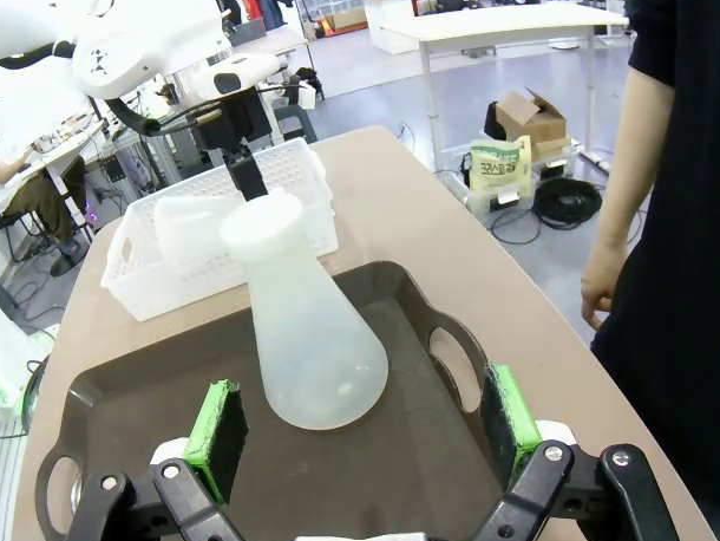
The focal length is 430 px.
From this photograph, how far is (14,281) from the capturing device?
8.768 ft

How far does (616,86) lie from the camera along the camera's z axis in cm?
300.0

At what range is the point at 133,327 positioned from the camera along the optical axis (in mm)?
472

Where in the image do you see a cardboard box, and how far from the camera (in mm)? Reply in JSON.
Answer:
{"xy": [530, 109], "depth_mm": 1929}

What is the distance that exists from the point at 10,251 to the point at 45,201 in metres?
1.520

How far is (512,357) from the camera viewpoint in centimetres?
33.5

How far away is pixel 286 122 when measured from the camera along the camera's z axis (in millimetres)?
2939

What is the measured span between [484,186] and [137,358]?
170.0cm

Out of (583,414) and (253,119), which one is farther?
(253,119)

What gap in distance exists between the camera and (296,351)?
0.854ft

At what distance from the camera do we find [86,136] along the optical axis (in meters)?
1.920

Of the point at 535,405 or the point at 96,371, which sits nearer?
the point at 535,405

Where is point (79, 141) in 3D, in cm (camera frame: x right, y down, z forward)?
(-150.2, -71.2, 187.9)

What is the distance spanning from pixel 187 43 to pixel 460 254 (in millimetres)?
364

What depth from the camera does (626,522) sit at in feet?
0.212

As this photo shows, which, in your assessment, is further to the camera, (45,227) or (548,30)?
(45,227)

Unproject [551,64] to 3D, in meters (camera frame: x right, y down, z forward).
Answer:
(2.032, -2.203, 3.861)

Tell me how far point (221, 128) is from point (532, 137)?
1.845m
